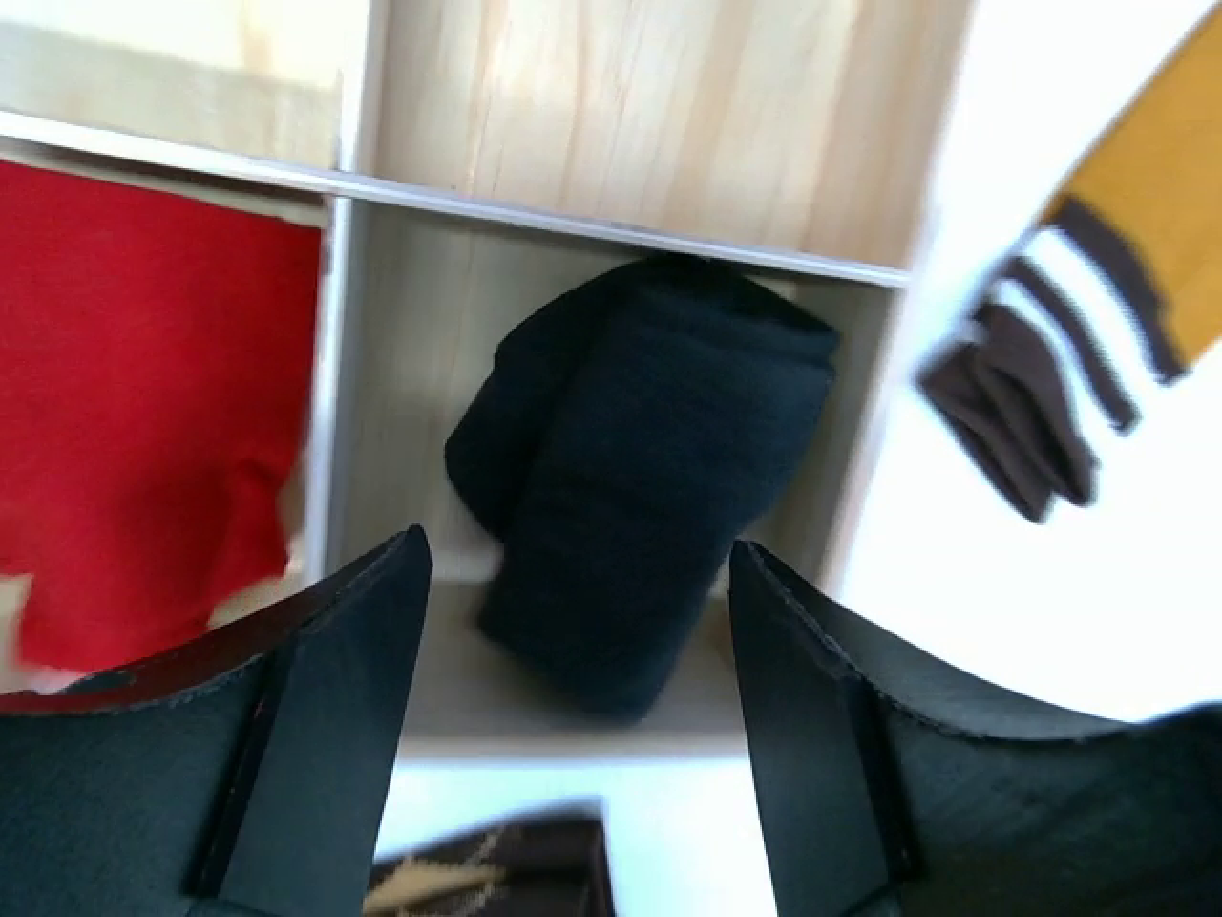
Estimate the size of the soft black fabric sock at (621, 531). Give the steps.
True size ≈ 9.9 cm
Endpoints: (541, 672), (762, 288)
Size in pixels = √((762 − 541)² + (672 − 288)²) = 443 px
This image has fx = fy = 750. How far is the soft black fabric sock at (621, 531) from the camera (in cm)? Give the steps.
Depth = focal length × true size / size in pixels = 750 × 9.9 / 443 = 16.8 cm
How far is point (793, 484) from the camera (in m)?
0.184
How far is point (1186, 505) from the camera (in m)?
0.250
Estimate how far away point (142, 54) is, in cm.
14.4
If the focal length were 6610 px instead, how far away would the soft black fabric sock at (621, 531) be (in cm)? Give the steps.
Depth = focal length × true size / size in pixels = 6610 × 9.9 / 443 = 147.7 cm
